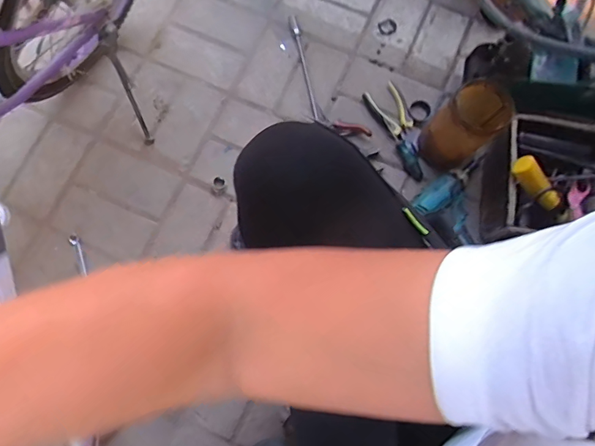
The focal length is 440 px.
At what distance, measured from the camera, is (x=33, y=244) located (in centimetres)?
78.2

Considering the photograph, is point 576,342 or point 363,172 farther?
point 363,172

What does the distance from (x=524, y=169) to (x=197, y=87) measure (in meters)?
0.62

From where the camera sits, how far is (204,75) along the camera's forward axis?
0.90m

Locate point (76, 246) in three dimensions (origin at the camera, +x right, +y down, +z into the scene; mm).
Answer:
(-413, 45, 790)

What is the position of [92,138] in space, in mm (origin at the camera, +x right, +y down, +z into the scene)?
(-415, -171, 859)

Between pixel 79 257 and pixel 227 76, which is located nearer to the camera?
pixel 79 257

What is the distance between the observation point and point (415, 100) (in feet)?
3.01

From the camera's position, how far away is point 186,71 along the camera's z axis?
2.944 feet

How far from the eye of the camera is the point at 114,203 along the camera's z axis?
81.5 centimetres

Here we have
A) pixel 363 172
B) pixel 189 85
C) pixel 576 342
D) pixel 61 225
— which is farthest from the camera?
pixel 189 85

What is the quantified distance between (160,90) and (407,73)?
51.1 cm

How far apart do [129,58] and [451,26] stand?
0.67 metres

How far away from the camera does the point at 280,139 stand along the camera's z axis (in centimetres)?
39.1

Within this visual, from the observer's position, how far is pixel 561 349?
18.0 cm

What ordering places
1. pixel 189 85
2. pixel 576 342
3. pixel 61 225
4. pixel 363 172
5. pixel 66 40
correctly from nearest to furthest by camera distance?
pixel 576 342 → pixel 363 172 → pixel 66 40 → pixel 61 225 → pixel 189 85

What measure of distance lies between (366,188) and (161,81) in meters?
0.66

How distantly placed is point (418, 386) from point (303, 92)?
786 mm

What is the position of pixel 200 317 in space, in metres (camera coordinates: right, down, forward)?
(-0.048, 0.046, 0.212)

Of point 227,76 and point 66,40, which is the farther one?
point 227,76

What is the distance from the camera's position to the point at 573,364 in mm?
180

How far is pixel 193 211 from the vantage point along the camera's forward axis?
32.44 inches

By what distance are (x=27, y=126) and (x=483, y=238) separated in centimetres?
89.7
